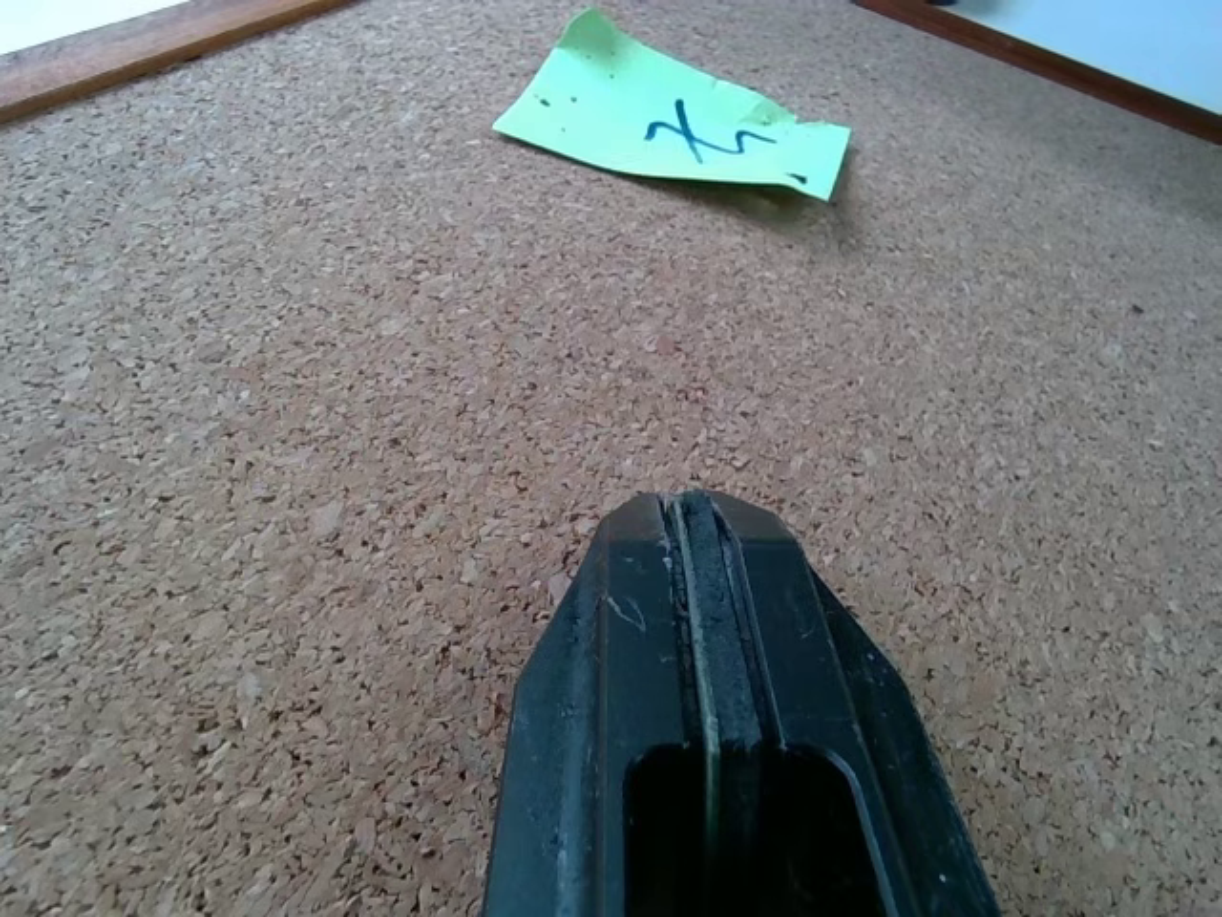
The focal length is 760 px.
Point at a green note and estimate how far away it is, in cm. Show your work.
Pixel: (608, 104)
Endpoints: (541, 69), (836, 172)
Apparent span = √((836 - 541)² + (172 - 69)²) = 312 px
Physical span ≈ 7.7 cm
Depth = focal length × physical span / apparent span = 760 × 7.7 / 312 = 18.8 cm
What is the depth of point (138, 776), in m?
0.078
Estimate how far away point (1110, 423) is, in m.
0.138
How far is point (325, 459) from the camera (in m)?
0.107
